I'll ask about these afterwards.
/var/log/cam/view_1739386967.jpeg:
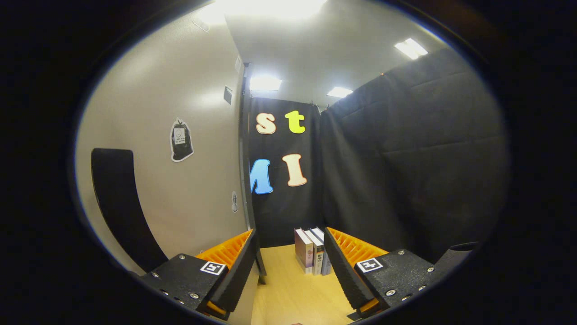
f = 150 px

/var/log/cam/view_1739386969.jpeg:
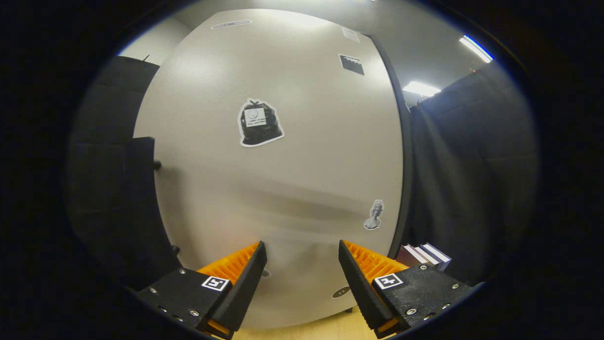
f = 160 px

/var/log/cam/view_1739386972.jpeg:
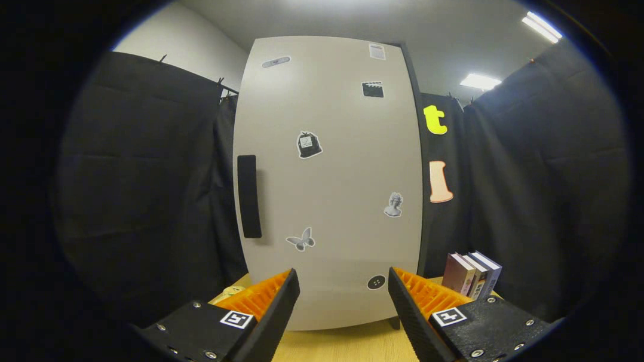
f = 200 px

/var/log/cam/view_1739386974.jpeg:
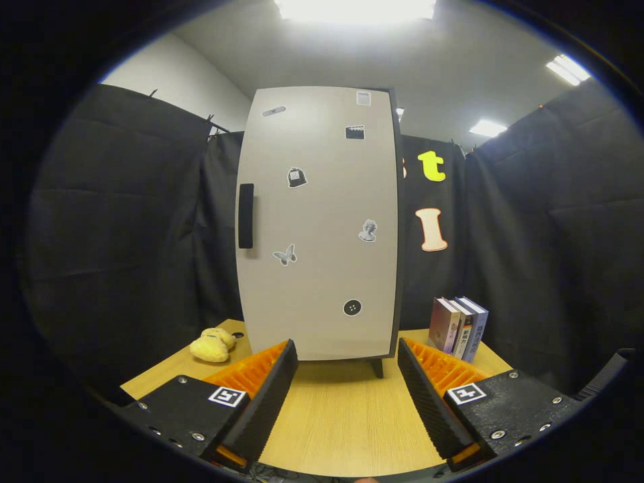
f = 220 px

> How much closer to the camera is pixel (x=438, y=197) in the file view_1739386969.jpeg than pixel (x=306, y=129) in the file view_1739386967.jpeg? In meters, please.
0.728
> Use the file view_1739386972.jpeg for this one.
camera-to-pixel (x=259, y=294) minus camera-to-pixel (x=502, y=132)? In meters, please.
-0.668
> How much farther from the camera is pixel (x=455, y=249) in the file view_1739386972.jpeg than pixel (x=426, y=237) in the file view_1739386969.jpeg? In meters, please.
0.257
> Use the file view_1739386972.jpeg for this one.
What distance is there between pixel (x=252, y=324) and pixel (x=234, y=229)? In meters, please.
1.084
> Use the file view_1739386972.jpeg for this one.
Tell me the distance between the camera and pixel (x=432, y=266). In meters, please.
0.981
